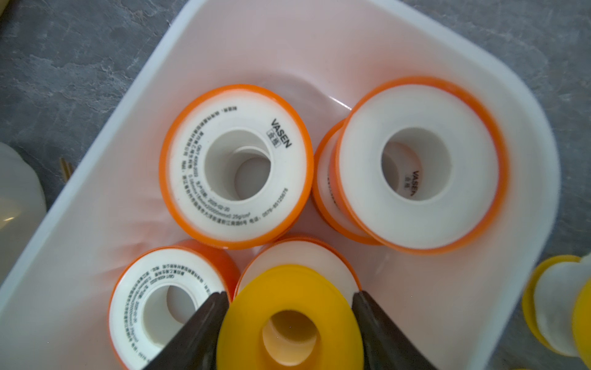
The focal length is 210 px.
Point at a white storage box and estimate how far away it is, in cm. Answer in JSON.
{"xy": [315, 50], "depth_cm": 11.7}
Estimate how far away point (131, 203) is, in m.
0.110
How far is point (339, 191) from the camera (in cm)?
9.0
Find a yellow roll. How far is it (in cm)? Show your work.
Location: (290, 288)
Edges: (225, 317), (354, 317)
Size in pixels = 354 − 225 = 129 px
True size ≈ 4.7 cm
Distance = focal length × true size ÷ size in pixels = 210 × 4.7 ÷ 129 = 7.7 cm
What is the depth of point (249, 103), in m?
0.096
